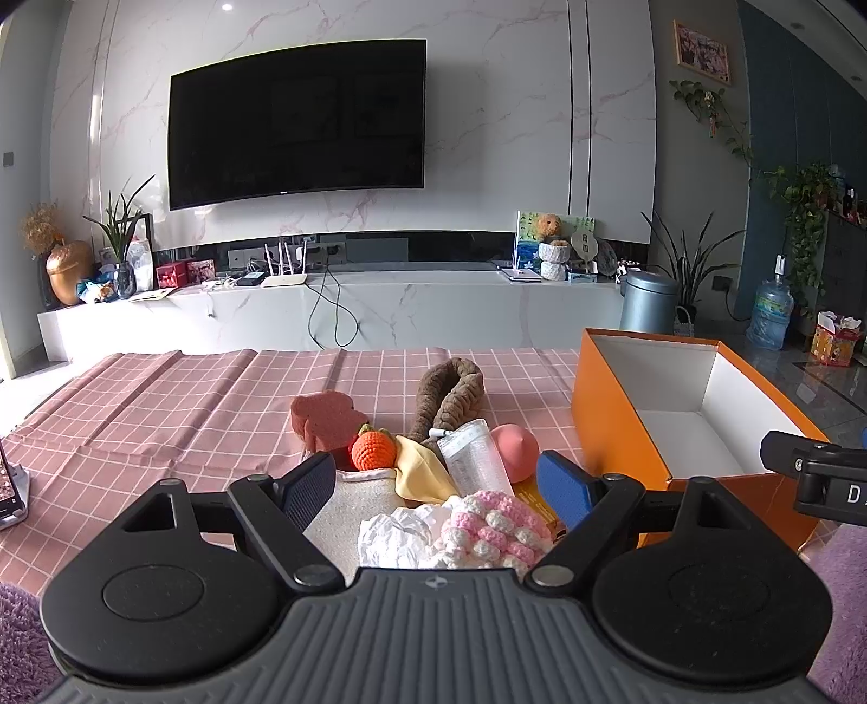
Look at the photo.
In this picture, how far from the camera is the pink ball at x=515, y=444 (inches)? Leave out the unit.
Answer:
13.0
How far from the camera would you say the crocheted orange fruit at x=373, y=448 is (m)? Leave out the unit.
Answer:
0.358
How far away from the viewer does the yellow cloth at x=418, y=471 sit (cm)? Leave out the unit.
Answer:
34.2
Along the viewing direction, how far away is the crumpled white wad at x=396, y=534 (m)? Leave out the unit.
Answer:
0.287
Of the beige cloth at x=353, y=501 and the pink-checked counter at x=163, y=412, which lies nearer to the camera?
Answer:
beige cloth
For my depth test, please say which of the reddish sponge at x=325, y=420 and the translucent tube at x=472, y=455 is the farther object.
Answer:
reddish sponge
